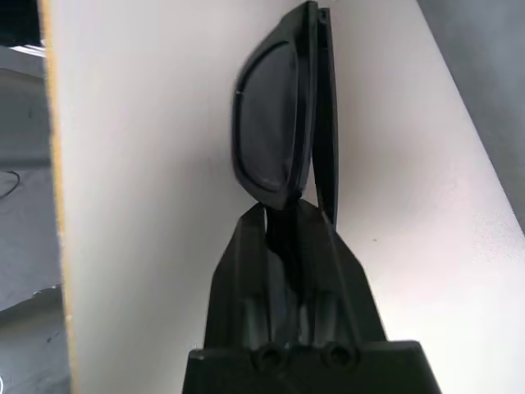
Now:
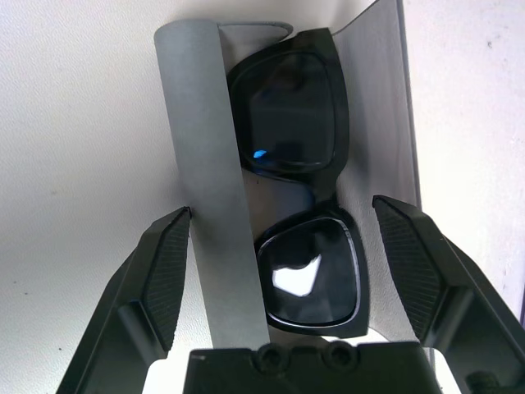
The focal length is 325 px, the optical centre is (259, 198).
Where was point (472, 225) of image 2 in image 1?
out of view
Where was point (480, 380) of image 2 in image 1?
on the gripper
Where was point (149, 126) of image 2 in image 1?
[407, 28]
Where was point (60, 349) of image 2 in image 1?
[372, 241]
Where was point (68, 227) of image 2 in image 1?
[360, 134]
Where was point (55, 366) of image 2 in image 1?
[372, 255]
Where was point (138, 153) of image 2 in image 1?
[402, 56]
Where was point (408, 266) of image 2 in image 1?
on the gripper
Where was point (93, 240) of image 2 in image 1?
[381, 141]
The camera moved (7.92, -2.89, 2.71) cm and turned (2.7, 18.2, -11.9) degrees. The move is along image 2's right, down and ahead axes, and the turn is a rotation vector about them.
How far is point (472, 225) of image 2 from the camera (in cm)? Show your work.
Same point in image 1: out of view, so can't triangulate
Depth by eye ~ 21.2 cm
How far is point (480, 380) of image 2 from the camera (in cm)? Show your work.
Same point in image 1: it moves with the camera, so can't triangulate
Depth by eye ~ 6.9 cm
